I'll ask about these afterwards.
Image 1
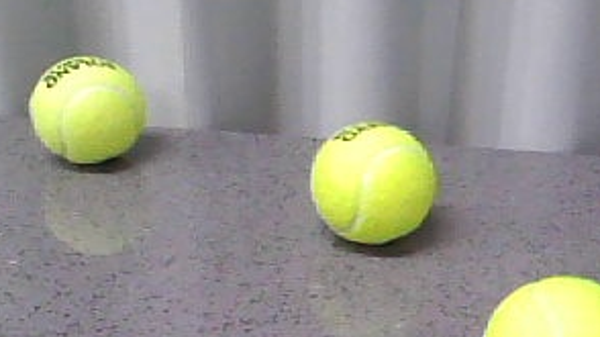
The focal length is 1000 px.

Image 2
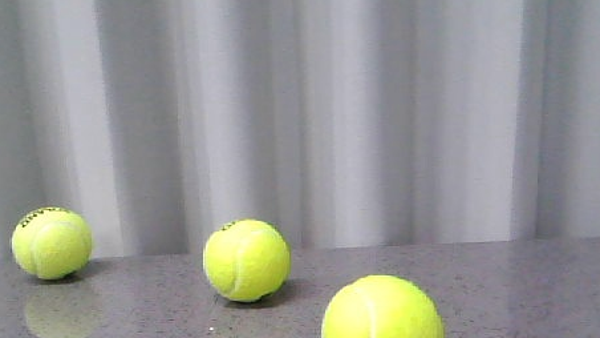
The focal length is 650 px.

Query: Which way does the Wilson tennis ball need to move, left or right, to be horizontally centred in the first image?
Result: right
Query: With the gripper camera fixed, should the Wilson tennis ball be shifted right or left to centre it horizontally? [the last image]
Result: right
